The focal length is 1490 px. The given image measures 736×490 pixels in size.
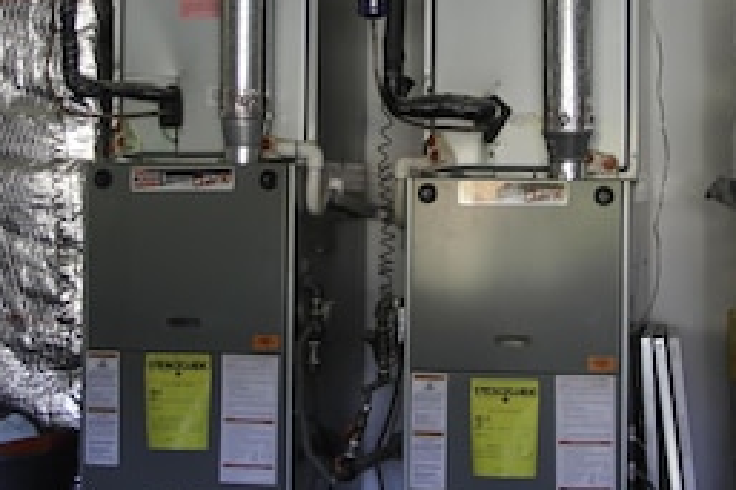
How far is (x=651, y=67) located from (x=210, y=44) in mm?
1149

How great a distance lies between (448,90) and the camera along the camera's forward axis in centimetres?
336

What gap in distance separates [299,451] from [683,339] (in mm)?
1117

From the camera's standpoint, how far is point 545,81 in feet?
10.6

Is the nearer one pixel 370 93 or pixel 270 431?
pixel 270 431

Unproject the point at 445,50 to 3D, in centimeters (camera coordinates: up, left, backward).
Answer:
(44, -18, -336)

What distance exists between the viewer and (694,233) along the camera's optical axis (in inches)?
151

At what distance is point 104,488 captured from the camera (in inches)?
132

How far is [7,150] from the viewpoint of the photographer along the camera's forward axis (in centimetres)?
377

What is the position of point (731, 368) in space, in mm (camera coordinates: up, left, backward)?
(-301, -893, -3669)

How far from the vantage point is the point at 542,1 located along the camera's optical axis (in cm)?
328

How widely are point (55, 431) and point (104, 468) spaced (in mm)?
271

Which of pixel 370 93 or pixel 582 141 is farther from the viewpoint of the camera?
pixel 370 93

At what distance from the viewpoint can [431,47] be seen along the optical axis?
336 cm

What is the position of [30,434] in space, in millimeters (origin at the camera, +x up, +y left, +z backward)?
(-420, 756, -3420)

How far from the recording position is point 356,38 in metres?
3.84

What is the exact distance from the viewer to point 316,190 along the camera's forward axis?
10.9 ft

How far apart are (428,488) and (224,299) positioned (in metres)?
0.59

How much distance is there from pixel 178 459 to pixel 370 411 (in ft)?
2.24

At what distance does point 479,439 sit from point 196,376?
2.06ft
